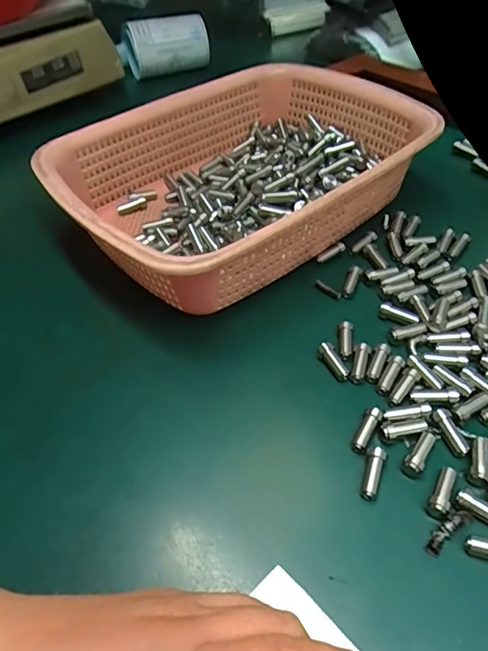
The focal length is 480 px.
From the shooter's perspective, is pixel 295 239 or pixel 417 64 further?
pixel 417 64

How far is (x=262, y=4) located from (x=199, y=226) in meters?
0.59

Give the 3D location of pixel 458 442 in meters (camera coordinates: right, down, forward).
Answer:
(0.118, 0.065, 0.263)

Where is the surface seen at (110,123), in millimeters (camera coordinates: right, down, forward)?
(-118, -179, 422)

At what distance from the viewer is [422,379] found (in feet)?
0.97

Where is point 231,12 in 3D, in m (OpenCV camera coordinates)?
(-0.027, -0.658, 1.002)

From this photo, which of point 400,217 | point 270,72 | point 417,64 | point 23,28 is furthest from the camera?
point 417,64

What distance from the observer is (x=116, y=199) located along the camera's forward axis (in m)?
0.44

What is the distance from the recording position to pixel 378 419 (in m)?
0.27

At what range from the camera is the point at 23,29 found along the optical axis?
542 millimetres

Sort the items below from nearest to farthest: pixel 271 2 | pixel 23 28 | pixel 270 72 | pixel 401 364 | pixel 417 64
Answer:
pixel 401 364 < pixel 270 72 < pixel 23 28 < pixel 417 64 < pixel 271 2

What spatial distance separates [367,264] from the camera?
15.10 inches

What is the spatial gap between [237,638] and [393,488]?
126mm

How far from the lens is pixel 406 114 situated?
41.0 centimetres

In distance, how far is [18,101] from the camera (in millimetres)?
545

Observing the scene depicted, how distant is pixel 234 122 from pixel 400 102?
16.6cm

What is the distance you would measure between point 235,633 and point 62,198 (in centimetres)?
28.1

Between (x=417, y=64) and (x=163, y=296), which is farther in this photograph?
(x=417, y=64)

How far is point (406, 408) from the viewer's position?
27.8cm

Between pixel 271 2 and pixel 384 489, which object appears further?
pixel 271 2

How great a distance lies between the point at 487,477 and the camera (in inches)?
9.79

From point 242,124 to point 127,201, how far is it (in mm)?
157

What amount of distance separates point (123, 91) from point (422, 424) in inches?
24.85
